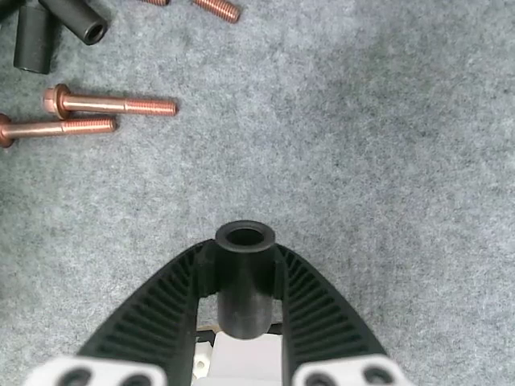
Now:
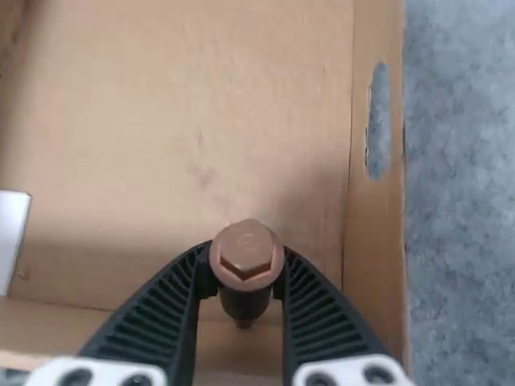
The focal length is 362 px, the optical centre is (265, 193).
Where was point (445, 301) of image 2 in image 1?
out of view
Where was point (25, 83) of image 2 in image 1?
out of view
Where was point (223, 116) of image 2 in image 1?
out of view
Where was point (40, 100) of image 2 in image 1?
out of view
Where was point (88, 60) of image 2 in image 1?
out of view
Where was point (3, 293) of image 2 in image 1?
out of view
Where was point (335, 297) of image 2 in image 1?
on the gripper
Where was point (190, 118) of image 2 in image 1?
out of view
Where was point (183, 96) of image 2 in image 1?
out of view
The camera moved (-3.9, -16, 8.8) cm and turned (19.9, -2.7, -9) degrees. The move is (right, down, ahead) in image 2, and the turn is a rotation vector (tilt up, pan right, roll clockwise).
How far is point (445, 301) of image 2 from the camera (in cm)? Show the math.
In image 1: out of view, so can't triangulate
Depth by eye: about 16.6 cm
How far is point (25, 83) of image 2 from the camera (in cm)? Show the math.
In image 1: out of view, so can't triangulate
Depth by eye: about 19.5 cm
